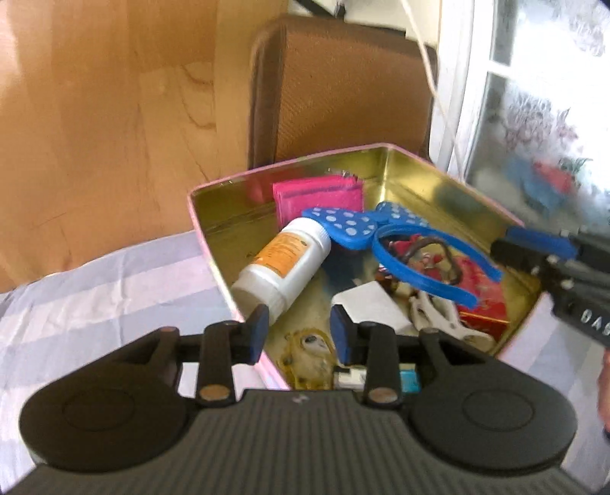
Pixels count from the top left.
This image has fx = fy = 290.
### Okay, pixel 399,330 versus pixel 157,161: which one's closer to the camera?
pixel 399,330

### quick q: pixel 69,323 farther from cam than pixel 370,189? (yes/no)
no

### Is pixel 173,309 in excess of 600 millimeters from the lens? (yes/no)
no

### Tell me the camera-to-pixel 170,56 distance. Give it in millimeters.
228 millimeters

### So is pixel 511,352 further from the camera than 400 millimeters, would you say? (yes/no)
no

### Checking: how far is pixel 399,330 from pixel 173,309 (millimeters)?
203 millimeters

